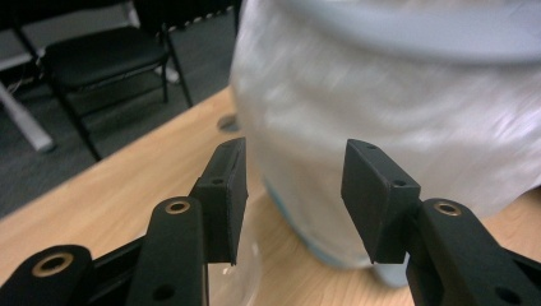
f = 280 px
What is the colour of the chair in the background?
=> Black
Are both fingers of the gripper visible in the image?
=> Yes, both are visible.
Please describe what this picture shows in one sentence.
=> The picture shows two dark gripper fingers above a light wooden surface, facing a large container that appears to be lined with a translucent white plastic bag, with a folding chair in the background.
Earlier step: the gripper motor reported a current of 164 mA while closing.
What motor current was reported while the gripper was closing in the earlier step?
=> 164 mA
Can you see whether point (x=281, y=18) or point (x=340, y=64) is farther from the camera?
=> point (x=281, y=18)
